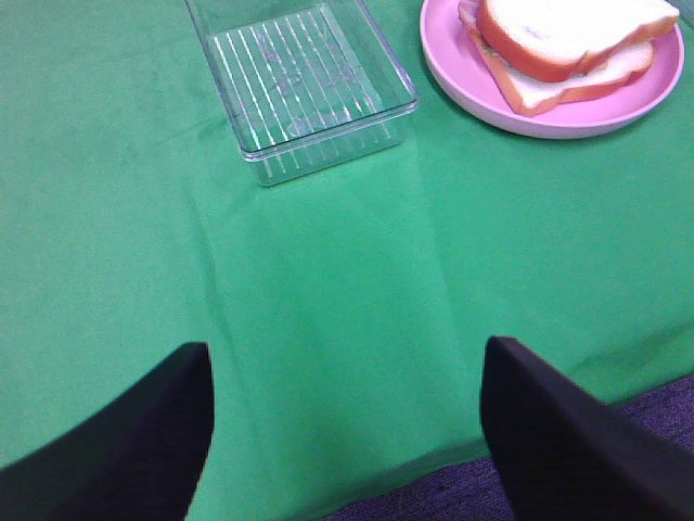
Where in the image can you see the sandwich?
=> <569, 45>
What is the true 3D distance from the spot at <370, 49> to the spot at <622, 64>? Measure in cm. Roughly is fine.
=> Estimated: 20 cm.
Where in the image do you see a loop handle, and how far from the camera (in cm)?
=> No loop handle in view, so I can't say.
